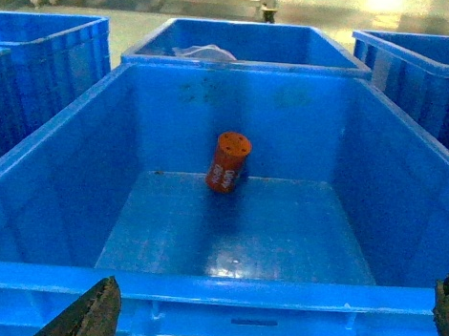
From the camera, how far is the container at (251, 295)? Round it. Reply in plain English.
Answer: The camera is 16 cm from the container at (251, 295).
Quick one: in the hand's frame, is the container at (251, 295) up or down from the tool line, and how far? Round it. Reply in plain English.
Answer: In the gripper's frame, the vertical correction needed to align with the container at (251, 295) is 3 cm down.
